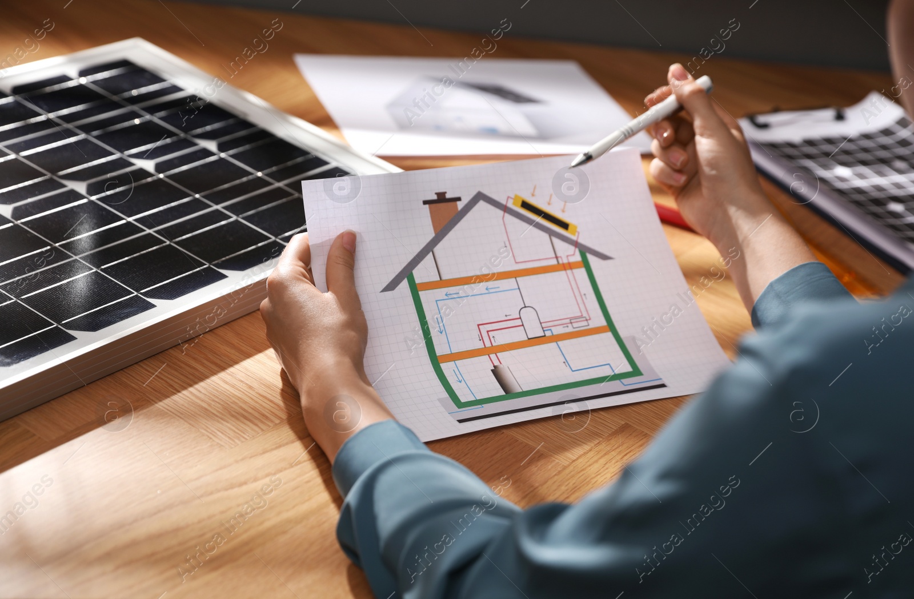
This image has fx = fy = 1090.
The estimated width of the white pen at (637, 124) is 0.4 inches.
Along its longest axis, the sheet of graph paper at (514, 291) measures 11.0 inches.
